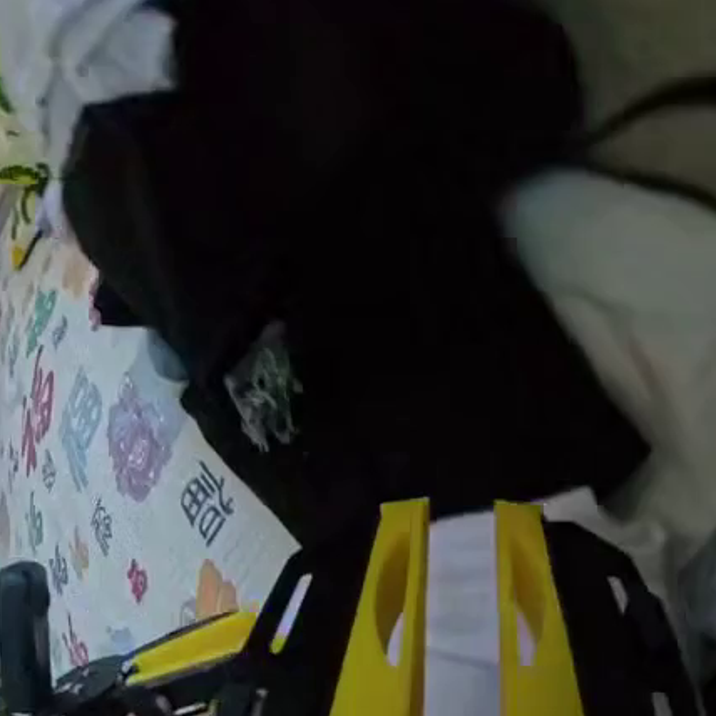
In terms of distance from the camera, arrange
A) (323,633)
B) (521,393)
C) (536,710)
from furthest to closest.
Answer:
(521,393)
(323,633)
(536,710)

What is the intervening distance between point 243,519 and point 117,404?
0.277 meters

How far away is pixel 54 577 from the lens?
0.617 meters

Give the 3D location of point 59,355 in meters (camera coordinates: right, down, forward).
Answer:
(-0.496, -0.037, 0.733)

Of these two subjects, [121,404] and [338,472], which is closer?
[338,472]

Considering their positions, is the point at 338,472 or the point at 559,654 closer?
the point at 559,654

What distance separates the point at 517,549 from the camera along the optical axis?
90 millimetres

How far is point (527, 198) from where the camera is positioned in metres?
0.222

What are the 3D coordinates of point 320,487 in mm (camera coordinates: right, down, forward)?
(-27, 86, 315)

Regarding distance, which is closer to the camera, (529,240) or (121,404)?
(529,240)

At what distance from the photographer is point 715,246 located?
0.138 metres

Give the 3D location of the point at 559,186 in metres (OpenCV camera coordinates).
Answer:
(0.087, -0.084, 0.206)

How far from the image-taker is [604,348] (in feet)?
0.601

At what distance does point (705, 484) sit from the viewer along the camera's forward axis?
14.6 cm

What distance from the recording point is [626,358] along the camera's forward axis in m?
0.174

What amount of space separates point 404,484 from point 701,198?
0.200 metres

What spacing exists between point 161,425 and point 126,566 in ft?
0.551

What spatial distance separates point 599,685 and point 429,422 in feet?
0.634

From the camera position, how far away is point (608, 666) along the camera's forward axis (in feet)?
0.184

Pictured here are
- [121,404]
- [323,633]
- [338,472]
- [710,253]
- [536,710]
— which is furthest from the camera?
[121,404]

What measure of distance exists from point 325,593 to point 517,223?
201mm

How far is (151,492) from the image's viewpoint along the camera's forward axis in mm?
466

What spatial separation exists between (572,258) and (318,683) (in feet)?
0.631
